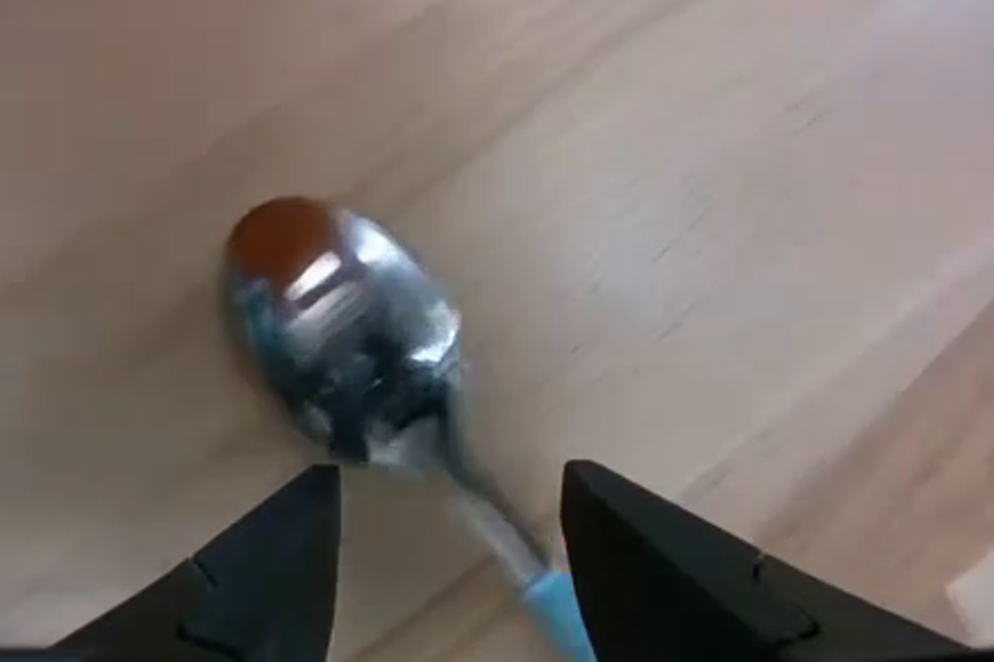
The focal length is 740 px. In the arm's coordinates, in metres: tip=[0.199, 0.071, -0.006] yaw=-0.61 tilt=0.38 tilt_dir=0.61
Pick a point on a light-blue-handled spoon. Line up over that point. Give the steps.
Light-blue-handled spoon: at (342, 344)
Going straight down, the gripper lands at: (450, 491)
Gap right in the picture ≈ -0.017 m
Gap up in the picture ≈ 0.023 m
Picture right, in the arm's axes = (cos(yaw), sin(yaw)) = (cos(-0.61), sin(-0.61)) = (0.820, -0.573)
Picture up, in the arm's axes = (-sin(yaw), cos(yaw)) = (0.573, 0.820)
Move = gap right × picture right + gap up × picture up = -0.017 × (0.820, -0.573) + 0.023 × (0.573, 0.820) = (-0.001, 0.029) m
New position = tip + move = (0.199, 0.071) + (-0.001, 0.029) = (0.198, 0.100) m
Distance to move = √((-0.001)² + 0.029²) = 0.029 m
Lined up before the move (within 0.02 m)? 0.029 ≥ 0.02, so no
